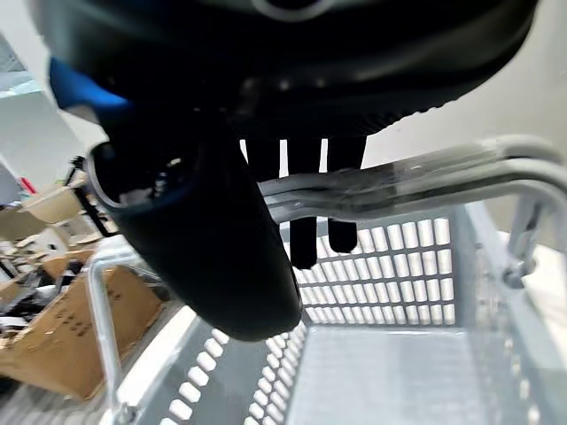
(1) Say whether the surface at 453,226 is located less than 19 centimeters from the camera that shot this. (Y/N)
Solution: N
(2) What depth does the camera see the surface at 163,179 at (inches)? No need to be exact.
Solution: 2 inches
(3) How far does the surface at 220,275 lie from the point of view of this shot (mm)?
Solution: 64 millimeters
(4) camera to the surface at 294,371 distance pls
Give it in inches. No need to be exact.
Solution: 14 inches
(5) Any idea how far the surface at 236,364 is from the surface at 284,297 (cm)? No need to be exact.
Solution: 25 centimeters
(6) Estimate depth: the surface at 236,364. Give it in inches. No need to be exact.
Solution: 11 inches
